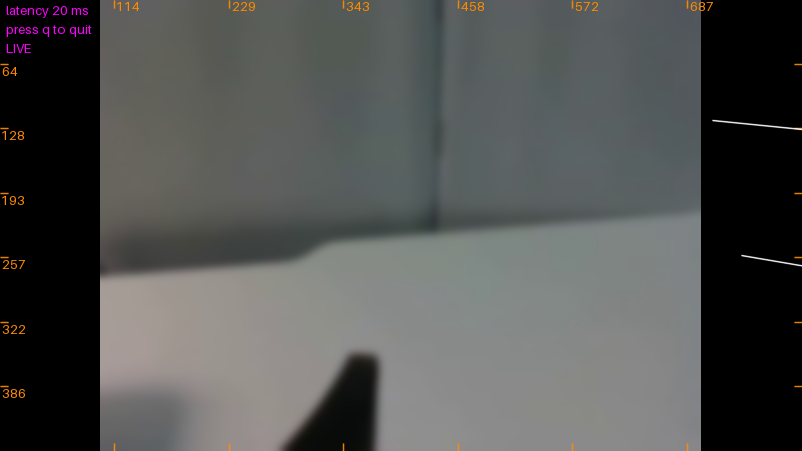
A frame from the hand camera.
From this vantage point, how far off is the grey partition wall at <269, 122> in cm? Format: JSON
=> {"value_cm": 61.9}
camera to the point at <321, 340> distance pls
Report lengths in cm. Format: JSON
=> {"value_cm": 55.9}
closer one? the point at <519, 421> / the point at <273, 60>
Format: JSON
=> {"value": "point at <519, 421>"}
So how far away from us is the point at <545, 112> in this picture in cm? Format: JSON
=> {"value_cm": 63.6}
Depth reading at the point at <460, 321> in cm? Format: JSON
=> {"value_cm": 57.6}
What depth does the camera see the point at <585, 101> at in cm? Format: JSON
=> {"value_cm": 63.0}
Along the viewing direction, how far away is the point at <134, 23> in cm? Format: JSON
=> {"value_cm": 54.5}
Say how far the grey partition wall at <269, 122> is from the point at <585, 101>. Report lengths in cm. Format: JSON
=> {"value_cm": 34.5}
